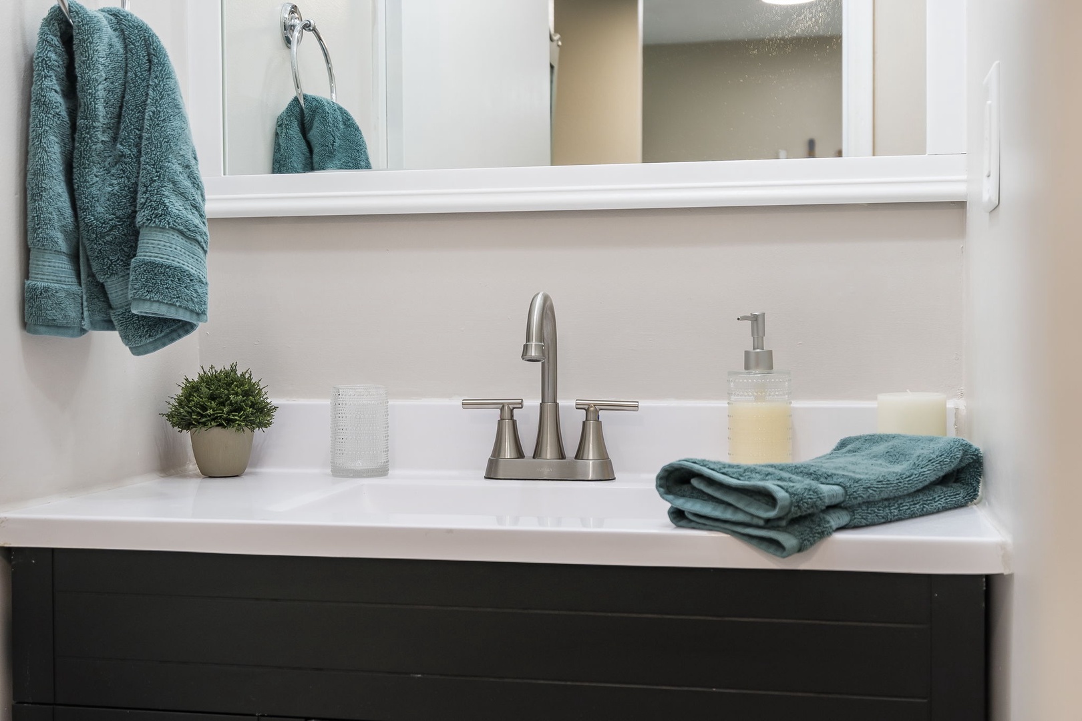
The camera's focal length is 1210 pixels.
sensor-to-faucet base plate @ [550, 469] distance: 136 cm
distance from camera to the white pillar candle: 130 cm
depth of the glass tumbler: 141 cm
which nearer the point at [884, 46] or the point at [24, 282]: The point at [24, 282]
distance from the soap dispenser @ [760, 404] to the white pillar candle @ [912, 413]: 16 cm
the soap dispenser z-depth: 133 cm
